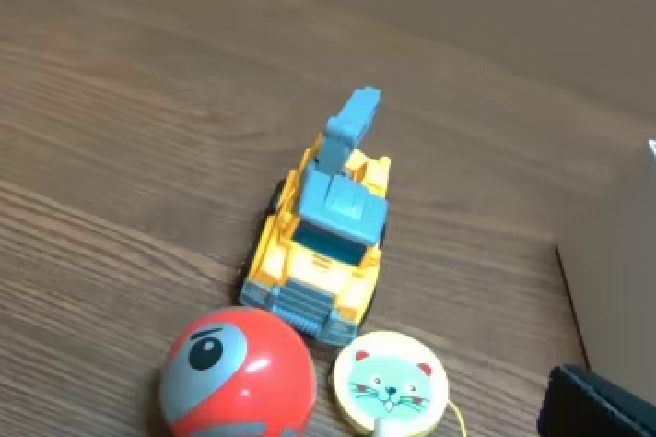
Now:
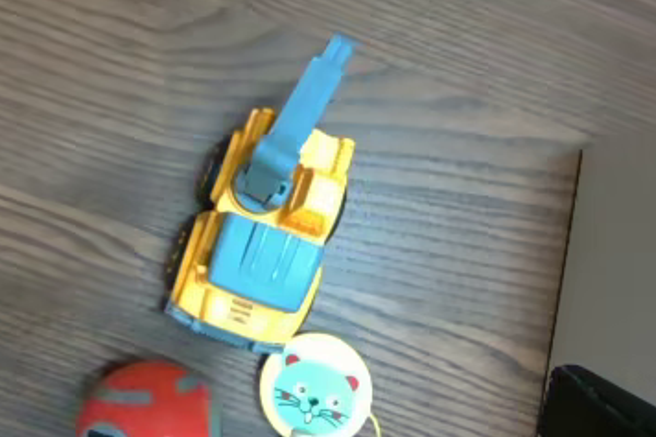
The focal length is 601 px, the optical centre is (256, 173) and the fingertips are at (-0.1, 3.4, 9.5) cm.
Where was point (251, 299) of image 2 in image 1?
[333, 242]
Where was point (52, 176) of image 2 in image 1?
[128, 210]
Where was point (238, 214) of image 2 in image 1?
[315, 175]
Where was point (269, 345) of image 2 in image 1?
[344, 321]
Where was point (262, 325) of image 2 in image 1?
[340, 281]
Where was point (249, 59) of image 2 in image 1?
[284, 161]
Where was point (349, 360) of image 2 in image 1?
[418, 351]
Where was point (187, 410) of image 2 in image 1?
[287, 337]
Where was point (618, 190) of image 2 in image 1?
[596, 246]
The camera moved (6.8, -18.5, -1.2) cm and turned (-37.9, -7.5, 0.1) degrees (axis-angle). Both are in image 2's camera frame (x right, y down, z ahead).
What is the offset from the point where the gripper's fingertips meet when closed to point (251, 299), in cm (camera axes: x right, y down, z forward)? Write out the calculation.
Same point in image 1: (333, 242)
Lens distortion: small
With the camera's turn undone = (333, 242) rotated by (37.9, 7.5, -0.1) degrees = (438, -199)
Parallax in y = -199 − 299 = -498 px
Pixels from centre = -199 − 173 = -372 px
Depth = (focal length × move down − pixels from centre × move ahead) / parallax = (601 × (-18.5) − (-372) × (-1.2)) / (-498) = (-11118.5 − 446.4) / (-498) = -11564.9 / (-498) = 23.2 cm
Right of the camera = (x − centre x) × depth / focal length = (251 − 256) × 23.2 / 601 = -0.2 cm
Down from the camera = (y − centre y) × depth / focal length = (299 − 173) × 23.2 / 601 = 4.9 cm
Offset = (right, down, depth) − fingertips = (-0.2, 4.9, 23.2) − (-0.1, 3.4, 9.5) = (-0.1, 1.5, 13.7) cm
Is that point where the fingertips would close? no
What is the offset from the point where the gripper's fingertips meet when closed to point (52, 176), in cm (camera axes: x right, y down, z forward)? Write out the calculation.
Same point in image 1: (128, 210)
Lens distortion: small
With the camera's turn undone = (128, 210) rotated by (37.9, 7.5, -0.1) degrees = (193, -234)
Parallax in y = -234 − 176 = -410 px
Pixels from centre = -234 − 173 = -407 px
Depth = (focal length × move down − pixels from centre × move ahead) / parallax = (601 × (-18.5) − (-407) × (-1.2)) / (-410) = (-11118.5 − 488.4) / (-410) = -11606.9 / (-410) = 28.3 cm
Right of the camera = (x − centre x) × depth / focal length = (52 − 256) × 28.3 / 601 = -9.6 cm
Down from the camera = (y − centre y) × depth / focal length = (176 − 173) × 28.3 / 601 = 0.1 cm
Offset = (right, down, depth) − fingertips = (-9.6, 0.1, 28.3) − (-0.1, 3.4, 9.5) = (-9.5, -3.3, 18.8) cm
Is that point where the fingertips would close? no
